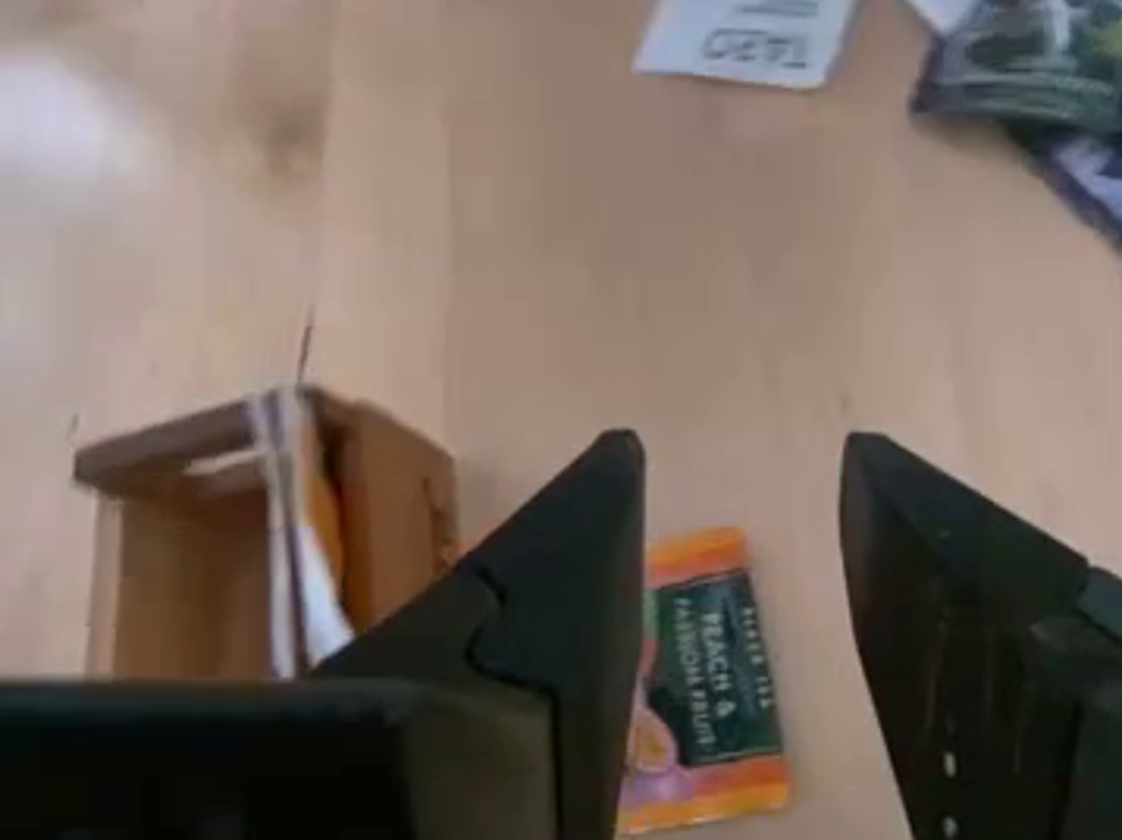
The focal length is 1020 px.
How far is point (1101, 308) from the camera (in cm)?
25.4
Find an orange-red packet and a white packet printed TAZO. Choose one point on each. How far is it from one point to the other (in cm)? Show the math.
Orange-red packet: at (709, 766), depth ≈ 23.5 cm
White packet printed TAZO: at (750, 23), depth ≈ 32.1 cm
Difference in the image plane ≈ 20.0 cm
Depth difference = 32.1 - 23.5 = 8.6 cm
Straight-line distance = sqrt(difference in the image plane^2 + depth difference^2) = sqrt(20.0^2 + 8.6^2) = 21.8 cm
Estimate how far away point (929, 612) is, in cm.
8.0
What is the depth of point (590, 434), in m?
0.281
